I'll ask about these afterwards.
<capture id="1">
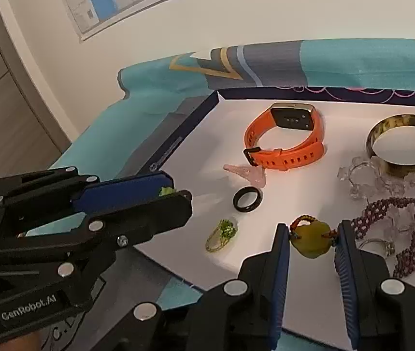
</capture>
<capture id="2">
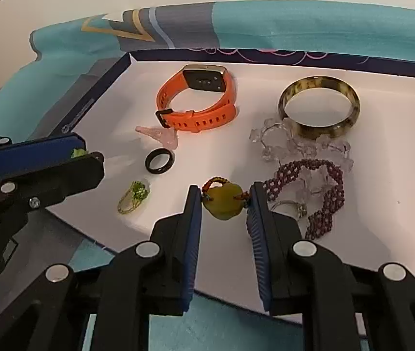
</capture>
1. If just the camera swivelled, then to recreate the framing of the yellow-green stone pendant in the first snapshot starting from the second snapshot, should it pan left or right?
left
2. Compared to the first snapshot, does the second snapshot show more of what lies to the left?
no
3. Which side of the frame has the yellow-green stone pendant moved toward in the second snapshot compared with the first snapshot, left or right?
left
